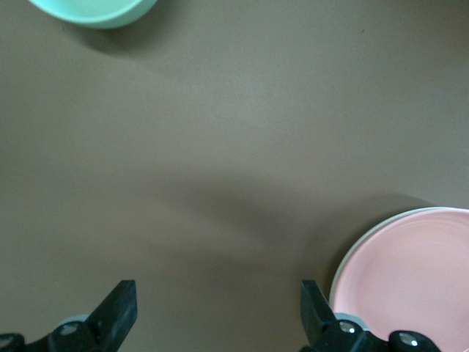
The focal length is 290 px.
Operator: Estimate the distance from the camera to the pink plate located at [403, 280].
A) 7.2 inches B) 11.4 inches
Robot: B)
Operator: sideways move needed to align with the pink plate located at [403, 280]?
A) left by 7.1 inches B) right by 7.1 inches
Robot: B)
